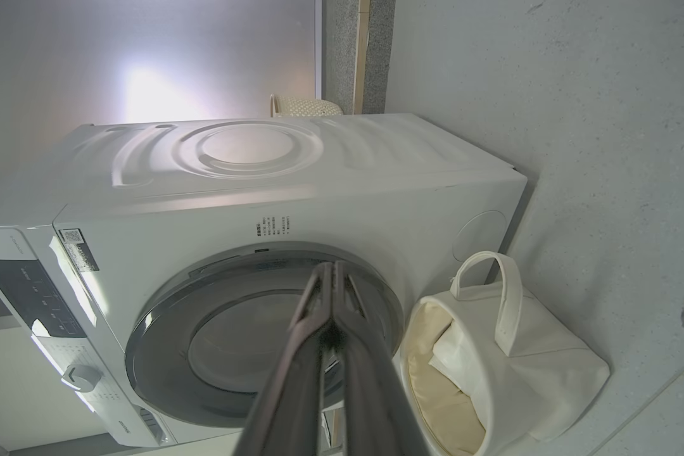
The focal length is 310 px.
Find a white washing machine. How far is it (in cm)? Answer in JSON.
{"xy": [148, 242], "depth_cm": 36.7}
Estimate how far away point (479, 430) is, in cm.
52.6
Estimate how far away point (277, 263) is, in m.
0.408
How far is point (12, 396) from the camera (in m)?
1.258
